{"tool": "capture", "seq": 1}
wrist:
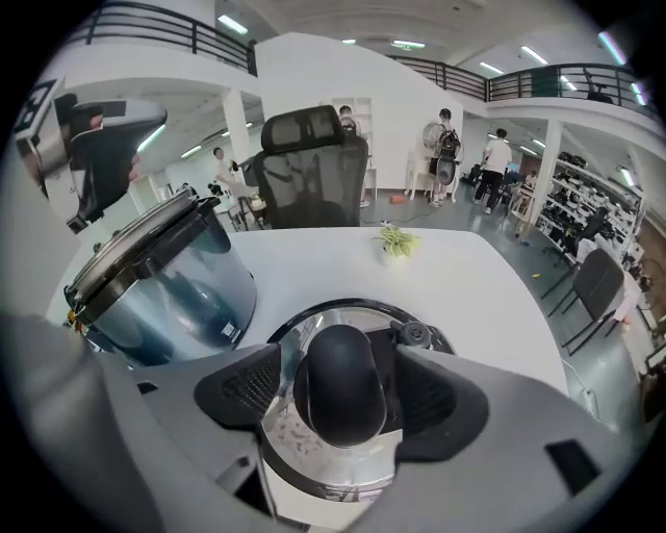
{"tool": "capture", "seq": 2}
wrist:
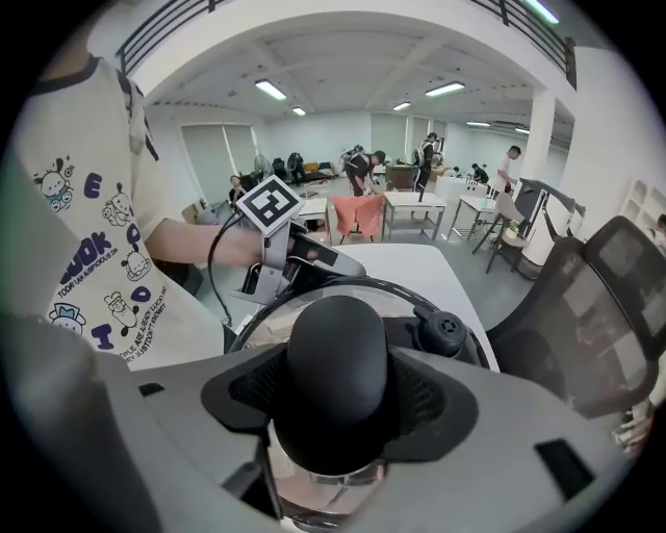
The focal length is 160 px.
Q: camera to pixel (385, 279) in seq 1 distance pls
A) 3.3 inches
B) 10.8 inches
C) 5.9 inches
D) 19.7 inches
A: B)
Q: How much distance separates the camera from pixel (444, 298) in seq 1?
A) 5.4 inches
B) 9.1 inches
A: B)
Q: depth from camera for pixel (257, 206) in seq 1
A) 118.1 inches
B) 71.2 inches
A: B)
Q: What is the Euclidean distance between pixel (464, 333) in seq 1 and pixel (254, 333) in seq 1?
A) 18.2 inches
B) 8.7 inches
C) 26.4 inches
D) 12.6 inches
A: D)
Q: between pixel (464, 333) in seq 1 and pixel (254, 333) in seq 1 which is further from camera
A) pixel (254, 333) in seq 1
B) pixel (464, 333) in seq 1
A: A)
